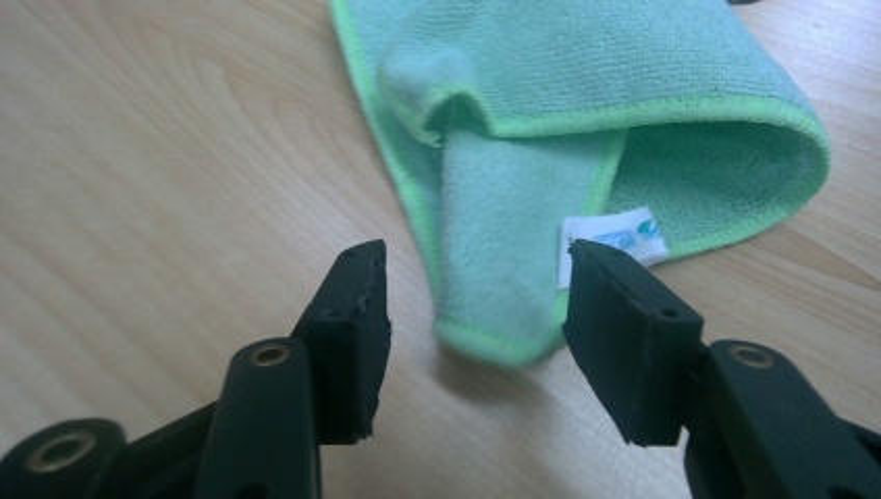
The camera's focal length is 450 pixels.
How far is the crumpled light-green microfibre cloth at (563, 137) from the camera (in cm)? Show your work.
True span ≈ 12.3 cm
Opposite edges: (399, 192), (778, 66)
Span in pixels = √((778 − 399)² + (192 − 66)²) = 399 px
Distance = focal length × true span / span in pixels = 450 × 12.3 / 399 = 13.9 cm
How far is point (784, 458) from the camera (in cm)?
4.9
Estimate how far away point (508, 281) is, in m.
0.129
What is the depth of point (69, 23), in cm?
21.5
